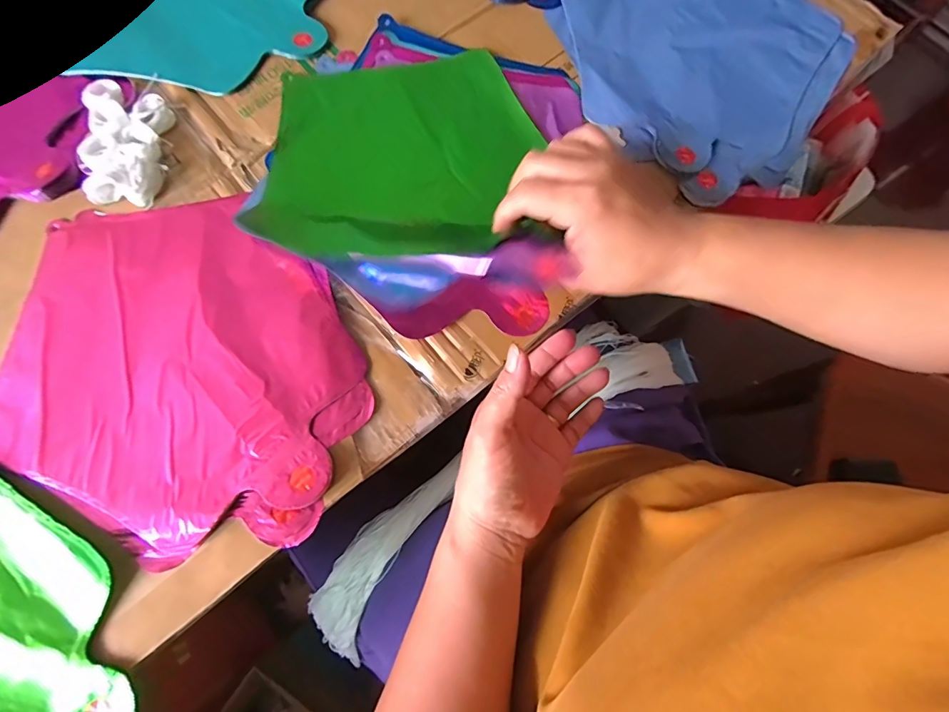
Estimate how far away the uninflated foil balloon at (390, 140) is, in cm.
33.2
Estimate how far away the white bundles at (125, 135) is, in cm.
34.2
